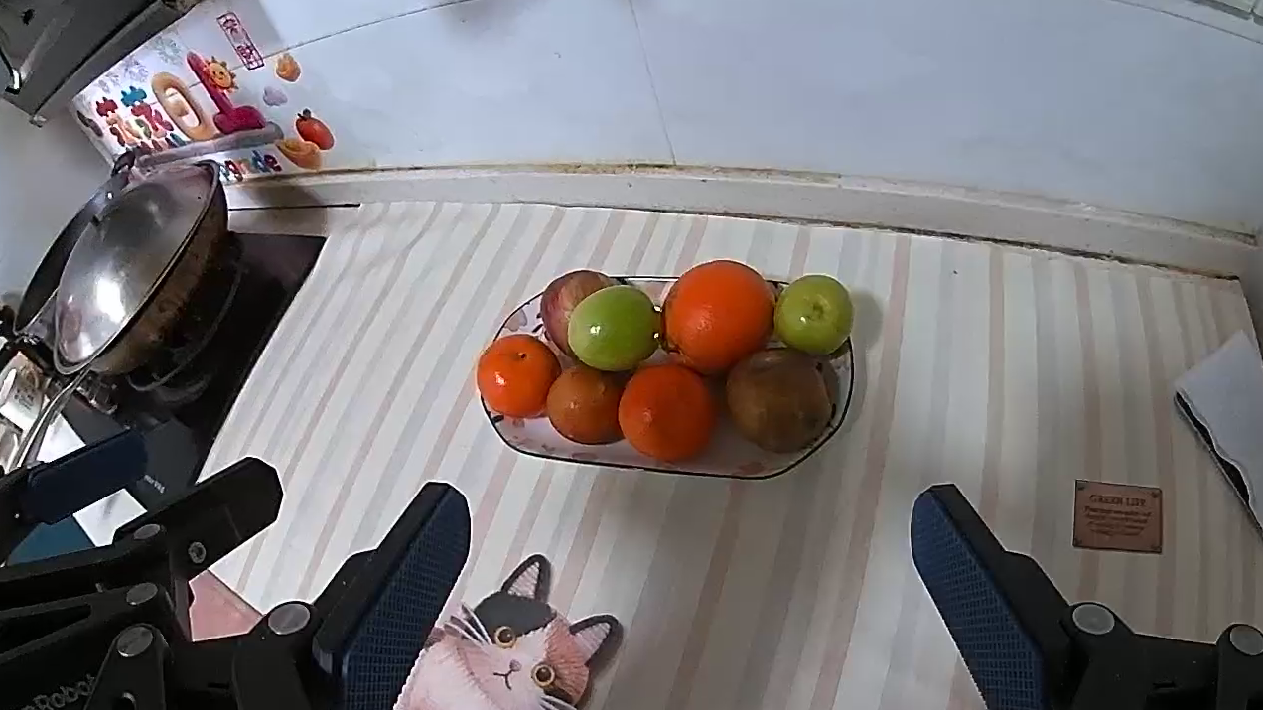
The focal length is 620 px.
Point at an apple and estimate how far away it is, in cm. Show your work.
Position in the image: (816, 305)
Endpoints: (802, 350), (827, 275)
Apparent size = √((827 − 802)² + (350 − 275)²) = 79 px
True size ≈ 5.0 cm
Depth = focal length × true size ÷ apparent size = 620 × 5.0 ÷ 79 = 39.2 cm
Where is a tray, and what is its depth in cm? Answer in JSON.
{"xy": [733, 457], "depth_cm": 38.8}
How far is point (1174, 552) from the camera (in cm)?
29.9
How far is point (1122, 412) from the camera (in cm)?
36.5
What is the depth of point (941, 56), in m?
0.365
